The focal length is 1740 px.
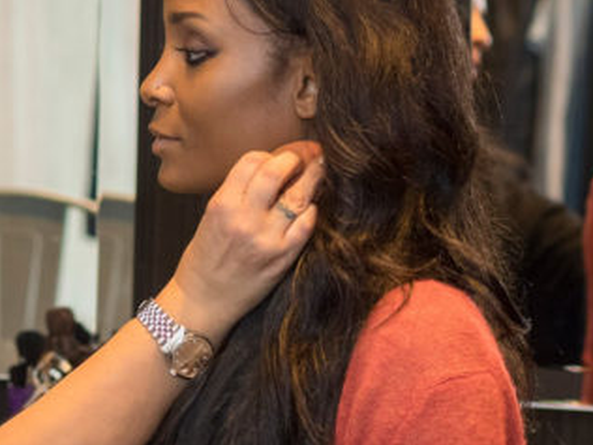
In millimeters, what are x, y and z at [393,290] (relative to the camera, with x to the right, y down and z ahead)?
(72, 51, 1316)

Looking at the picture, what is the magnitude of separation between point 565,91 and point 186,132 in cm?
176

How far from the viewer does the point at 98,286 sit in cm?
245

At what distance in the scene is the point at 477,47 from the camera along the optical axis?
2460 mm

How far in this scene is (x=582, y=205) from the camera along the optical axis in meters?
2.70

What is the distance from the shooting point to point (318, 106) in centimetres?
136

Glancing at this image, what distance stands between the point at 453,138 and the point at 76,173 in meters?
2.57

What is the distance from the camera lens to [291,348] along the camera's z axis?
132 centimetres

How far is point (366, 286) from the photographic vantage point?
1.32m

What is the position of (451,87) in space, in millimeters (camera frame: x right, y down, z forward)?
(121, -106, 1396)

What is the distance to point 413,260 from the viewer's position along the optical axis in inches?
53.3

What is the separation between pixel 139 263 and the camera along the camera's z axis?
7.48 feet

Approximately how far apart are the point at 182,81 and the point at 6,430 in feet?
1.03

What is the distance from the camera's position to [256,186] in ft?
4.33

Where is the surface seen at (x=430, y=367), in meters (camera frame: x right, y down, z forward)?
(0.10, 0.10, 1.25)

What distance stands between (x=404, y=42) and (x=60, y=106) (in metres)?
2.70

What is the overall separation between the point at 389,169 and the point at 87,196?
4.34 feet
